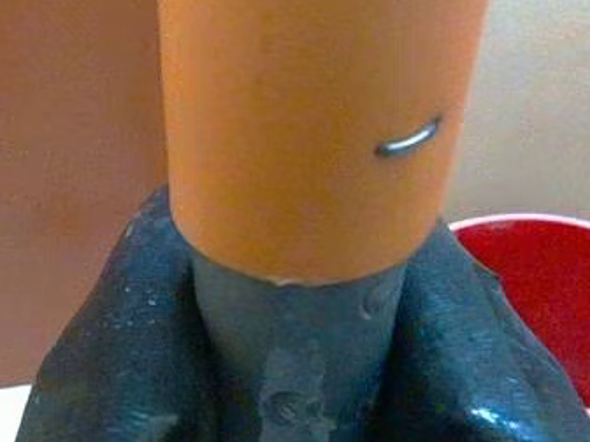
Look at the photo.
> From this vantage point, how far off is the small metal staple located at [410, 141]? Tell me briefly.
Around 6 centimeters.
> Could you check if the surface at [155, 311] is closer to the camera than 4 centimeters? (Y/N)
N
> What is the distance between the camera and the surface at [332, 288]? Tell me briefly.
Maybe 6 centimeters.
